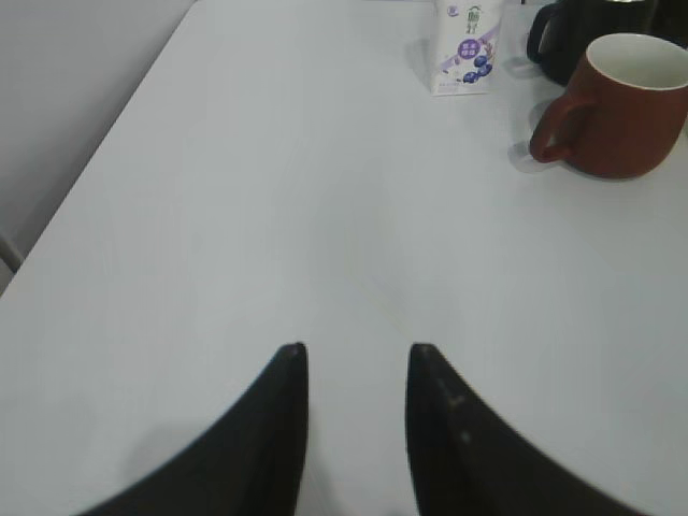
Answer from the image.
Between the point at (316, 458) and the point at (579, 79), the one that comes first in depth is the point at (316, 458).
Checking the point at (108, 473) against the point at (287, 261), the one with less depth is the point at (108, 473).
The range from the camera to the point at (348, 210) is 40.6 cm.
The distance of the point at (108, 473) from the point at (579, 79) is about 40.1 cm.
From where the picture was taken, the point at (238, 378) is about 31.4 cm away.
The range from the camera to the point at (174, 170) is 44.3 cm.
